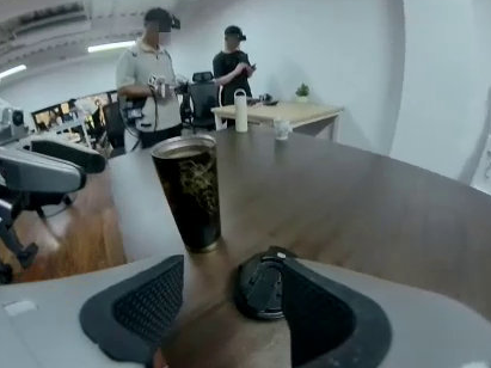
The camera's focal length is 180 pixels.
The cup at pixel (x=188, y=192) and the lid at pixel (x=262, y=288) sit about 0.141 metres from each other.
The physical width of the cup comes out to 0.068 metres.
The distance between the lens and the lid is 0.173 metres.
